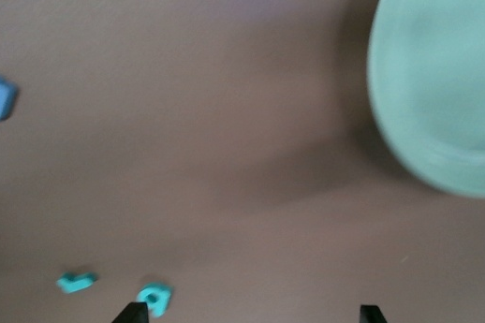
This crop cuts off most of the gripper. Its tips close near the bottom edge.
- What is the distance that the fingertips are from the pale green plate at x=473, y=51? Roughly is fine.
- approx 204 millimetres
